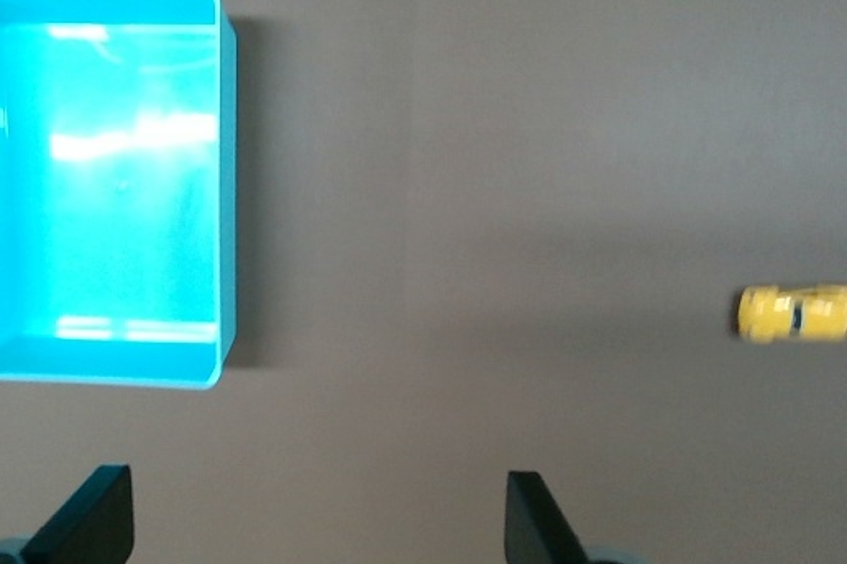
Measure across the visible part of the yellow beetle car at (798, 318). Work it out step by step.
True size: about 4.5 cm
Endpoints: (798, 289), (798, 338)
Apparent size = 338 - 289 = 49 px
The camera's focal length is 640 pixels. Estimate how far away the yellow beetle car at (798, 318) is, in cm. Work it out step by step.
Distance from the camera = focal length * true size / apparent size = 640 * 4.5 / 49 = 58.8 cm
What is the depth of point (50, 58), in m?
0.594
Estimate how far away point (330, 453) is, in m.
0.635
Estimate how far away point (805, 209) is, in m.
0.594
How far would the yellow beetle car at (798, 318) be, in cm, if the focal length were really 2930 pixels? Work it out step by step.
Distance from the camera = focal length * true size / apparent size = 2930 * 4.5 / 49 = 269.1 cm
